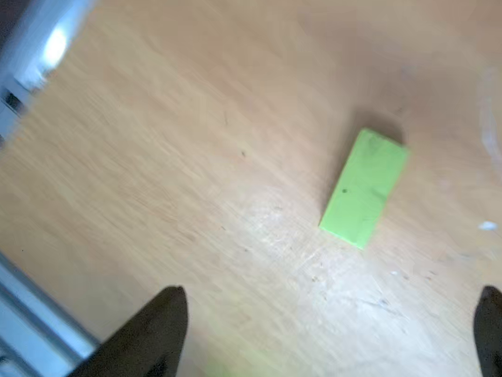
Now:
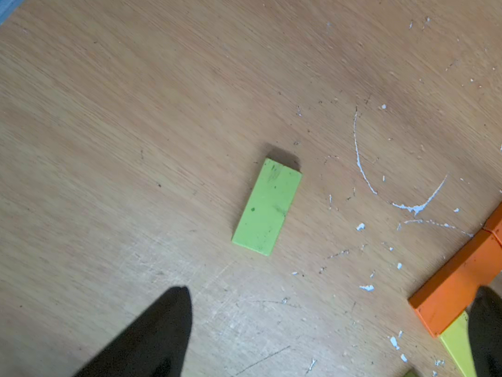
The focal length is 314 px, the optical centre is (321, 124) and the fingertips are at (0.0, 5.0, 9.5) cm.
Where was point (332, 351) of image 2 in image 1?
out of view
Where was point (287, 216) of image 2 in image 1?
[388, 203]
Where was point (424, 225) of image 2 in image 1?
out of view
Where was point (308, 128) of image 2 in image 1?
[418, 91]
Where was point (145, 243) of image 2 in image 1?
[230, 216]
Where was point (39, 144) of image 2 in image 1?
[134, 105]
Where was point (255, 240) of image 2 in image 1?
[347, 228]
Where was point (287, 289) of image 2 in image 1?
[385, 291]
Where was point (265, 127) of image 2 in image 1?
[361, 88]
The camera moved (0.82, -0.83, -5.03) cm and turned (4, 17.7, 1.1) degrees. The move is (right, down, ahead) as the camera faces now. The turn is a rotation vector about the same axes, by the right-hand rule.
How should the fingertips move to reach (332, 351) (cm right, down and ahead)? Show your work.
Match in image 1: out of view, so can't triangulate
Depth ≈ 24.9 cm
Right of the camera ≈ 0.8 cm
Down from the camera ≈ 16.8 cm
Offset = (right, down, depth) - fingertips = (0.8, 16.8, 24.9) - (0.0, 5.0, 9.5) = (0.8, 11.8, 15.4) cm
If I closed now, would that point be between the fingertips? no
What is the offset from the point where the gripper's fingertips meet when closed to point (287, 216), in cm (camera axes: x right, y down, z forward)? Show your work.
Match in image 1: (388, 203)
Lens distortion: small
Without the rotation = (388, 203) rotated by (-4, -17.7, -1.1) degrees = (292, 225)
Disparity in y = 225 - 216 = 9 px, too small to triangulate
Depth ≈ 24.5 cm
Right of the camera ≈ -2.7 cm
Down from the camera ≈ 6.7 cm
Offset = (right, down, depth) - fingertips = (-2.7, 6.7, 24.5) - (0.0, 5.0, 9.5) = (-2.7, 1.7, 15.0) cm
If I closed now, would that point be between the fingertips? no
